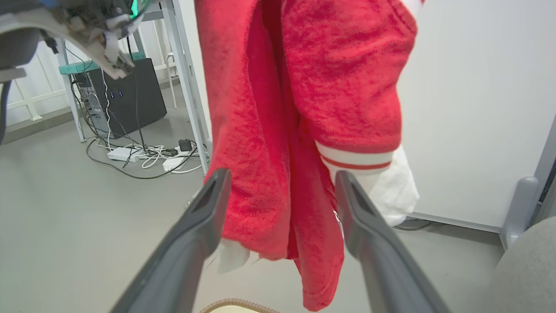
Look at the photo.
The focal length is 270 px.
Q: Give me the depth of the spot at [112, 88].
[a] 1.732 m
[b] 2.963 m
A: a
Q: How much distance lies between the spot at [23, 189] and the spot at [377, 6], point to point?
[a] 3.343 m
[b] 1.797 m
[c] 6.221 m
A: b
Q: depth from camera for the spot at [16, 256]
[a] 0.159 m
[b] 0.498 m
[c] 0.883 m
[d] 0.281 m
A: c
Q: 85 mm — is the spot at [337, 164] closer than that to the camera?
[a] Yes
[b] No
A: b
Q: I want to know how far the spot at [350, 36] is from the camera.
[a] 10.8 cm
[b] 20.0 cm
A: a
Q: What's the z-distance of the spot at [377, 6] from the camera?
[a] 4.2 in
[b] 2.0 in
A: a
